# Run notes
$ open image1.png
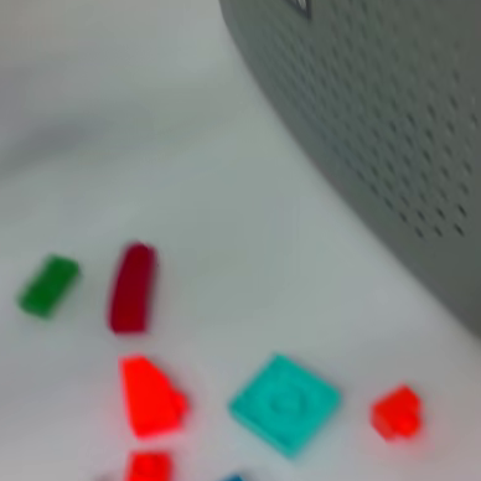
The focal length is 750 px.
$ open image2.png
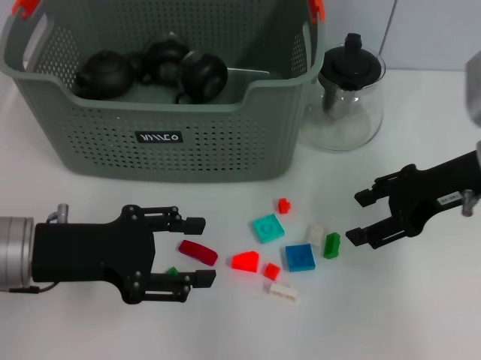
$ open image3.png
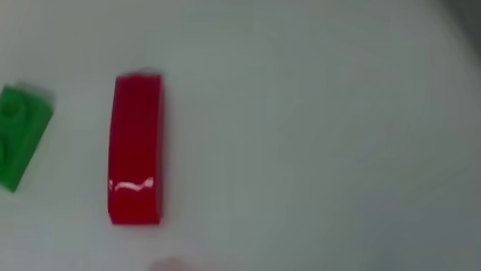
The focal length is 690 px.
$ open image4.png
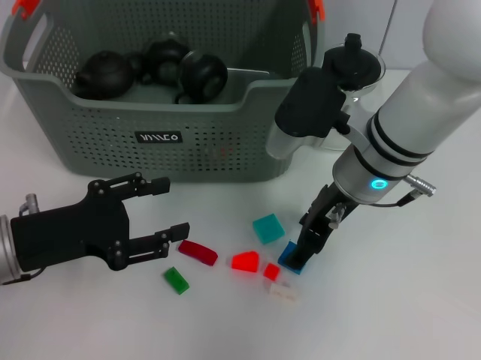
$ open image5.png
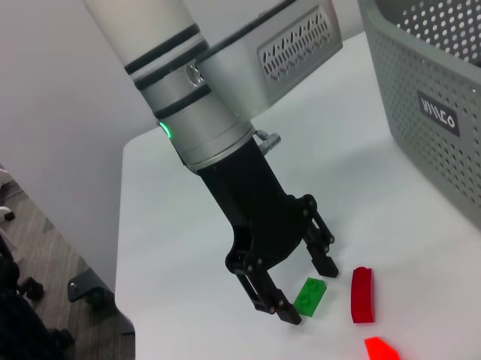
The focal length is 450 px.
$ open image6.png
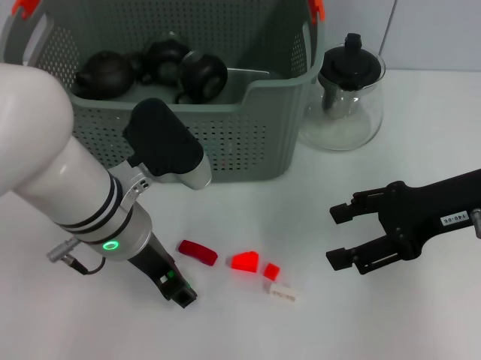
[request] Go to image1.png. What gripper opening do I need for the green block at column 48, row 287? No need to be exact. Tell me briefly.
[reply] Something like 2 cm.
